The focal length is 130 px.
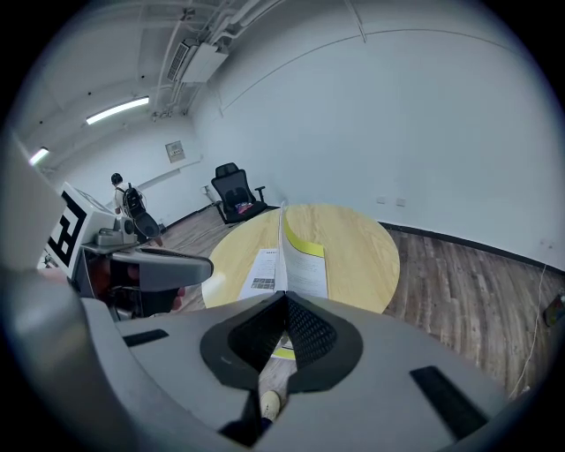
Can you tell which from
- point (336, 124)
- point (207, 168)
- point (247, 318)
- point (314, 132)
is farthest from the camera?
point (207, 168)

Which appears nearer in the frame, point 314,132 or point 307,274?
point 307,274

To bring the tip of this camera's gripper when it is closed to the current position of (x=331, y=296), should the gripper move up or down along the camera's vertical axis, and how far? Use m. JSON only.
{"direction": "down", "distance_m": 0.079}

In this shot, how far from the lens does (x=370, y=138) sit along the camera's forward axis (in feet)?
3.497

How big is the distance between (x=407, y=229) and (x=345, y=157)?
1.115 m

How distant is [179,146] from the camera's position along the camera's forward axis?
286.0cm

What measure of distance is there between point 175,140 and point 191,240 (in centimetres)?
302.3

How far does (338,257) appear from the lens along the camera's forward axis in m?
0.319

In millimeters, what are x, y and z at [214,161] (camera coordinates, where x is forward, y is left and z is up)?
(3075, 1857, 1767)

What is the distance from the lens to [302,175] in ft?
5.966

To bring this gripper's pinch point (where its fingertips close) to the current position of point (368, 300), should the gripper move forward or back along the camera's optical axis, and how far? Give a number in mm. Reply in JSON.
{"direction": "forward", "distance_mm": 102}

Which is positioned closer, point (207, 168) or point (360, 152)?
point (360, 152)

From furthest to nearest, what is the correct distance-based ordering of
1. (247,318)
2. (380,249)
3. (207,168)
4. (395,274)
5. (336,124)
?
(207,168) → (336,124) → (380,249) → (395,274) → (247,318)

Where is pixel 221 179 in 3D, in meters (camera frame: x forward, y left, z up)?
(1.791, 0.944, 0.724)

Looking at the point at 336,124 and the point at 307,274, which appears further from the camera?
the point at 336,124

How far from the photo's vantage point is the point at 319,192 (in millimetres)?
1793

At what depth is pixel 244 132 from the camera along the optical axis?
201.9cm

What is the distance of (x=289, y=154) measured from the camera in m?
1.755

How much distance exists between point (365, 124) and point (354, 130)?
0.124m

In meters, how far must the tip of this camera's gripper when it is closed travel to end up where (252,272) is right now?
0.229

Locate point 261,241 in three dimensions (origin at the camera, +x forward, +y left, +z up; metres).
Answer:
(0.453, 0.081, -0.044)

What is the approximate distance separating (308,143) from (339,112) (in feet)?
1.711

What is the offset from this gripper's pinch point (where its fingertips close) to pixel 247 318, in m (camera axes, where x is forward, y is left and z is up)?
(-0.038, 0.015, 0.000)

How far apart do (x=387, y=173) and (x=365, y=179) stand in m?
0.261

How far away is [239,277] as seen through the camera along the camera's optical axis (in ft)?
1.079

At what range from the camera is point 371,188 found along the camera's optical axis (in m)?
1.335

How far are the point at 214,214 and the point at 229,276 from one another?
3.434 metres
